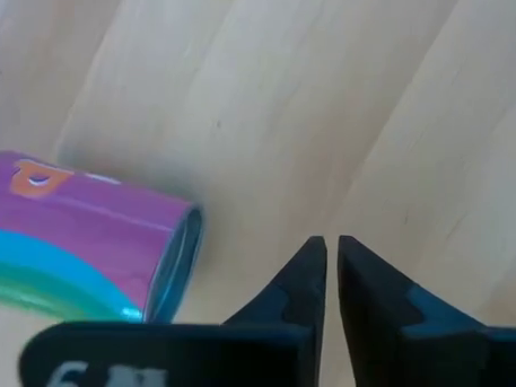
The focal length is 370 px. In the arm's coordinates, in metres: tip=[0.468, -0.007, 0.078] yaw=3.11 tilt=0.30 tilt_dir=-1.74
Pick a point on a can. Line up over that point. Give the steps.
Can: pixel (63, 242)
Where the gripper would land: (308, 217)
Gap right in the image ~ -0.090 m
Gap up in the image ~ -0.001 m
Image right, in the arm's axes = (cos(yaw), sin(yaw)) = (cos(3.11), sin(3.11)) = (-1.000, 0.032)
Image up, in the arm's axes = (-sin(yaw), cos(yaw)) = (-0.032, -1.000)
Move = gap right * image right + gap up * image up = -0.090 * (-1.000, 0.032) + (-0.001) * (-0.032, -1.000) = (0.090, -0.002) m
Goal = tip + move = (0.468, -0.007) + (0.090, -0.002) = (0.558, -0.009) m
Length of the move = sqrt(0.090**2 + (-0.002)**2) = 0.090 m
Already lined up (within 0.02 m)? 0.090 >= 0.02, so no
